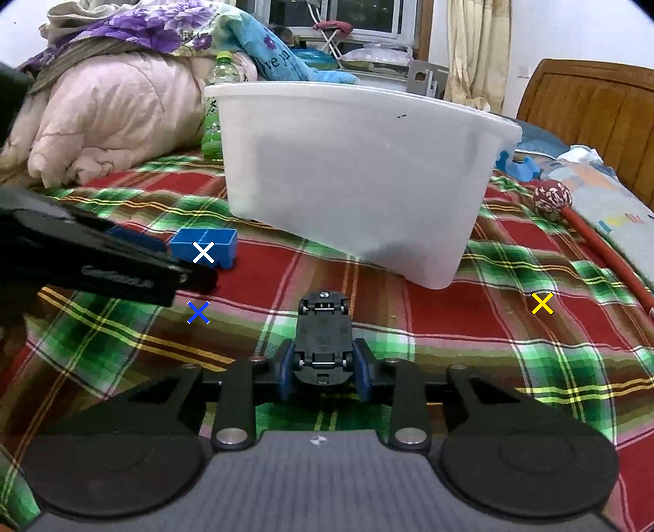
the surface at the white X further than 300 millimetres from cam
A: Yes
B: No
B
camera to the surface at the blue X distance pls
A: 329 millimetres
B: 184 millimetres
B
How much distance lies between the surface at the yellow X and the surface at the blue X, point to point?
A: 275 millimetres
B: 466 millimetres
A
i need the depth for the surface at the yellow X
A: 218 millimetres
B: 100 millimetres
A
